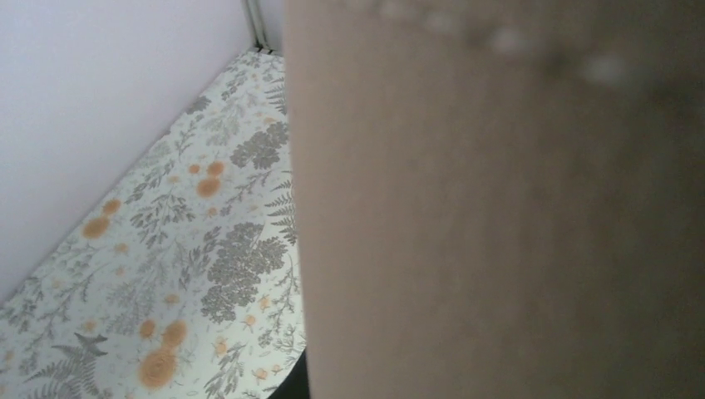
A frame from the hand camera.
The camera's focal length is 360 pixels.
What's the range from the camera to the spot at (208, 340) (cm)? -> 45.6 centimeters from the camera.
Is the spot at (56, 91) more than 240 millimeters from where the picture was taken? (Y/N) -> Y
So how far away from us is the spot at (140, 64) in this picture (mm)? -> Maybe 604 millimeters.
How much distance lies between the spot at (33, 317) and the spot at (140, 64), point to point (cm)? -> Roughly 41.4 centimeters in a straight line.
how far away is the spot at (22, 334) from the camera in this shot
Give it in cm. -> Maybe 47.1 centimeters.
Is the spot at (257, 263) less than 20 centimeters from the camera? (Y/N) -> N
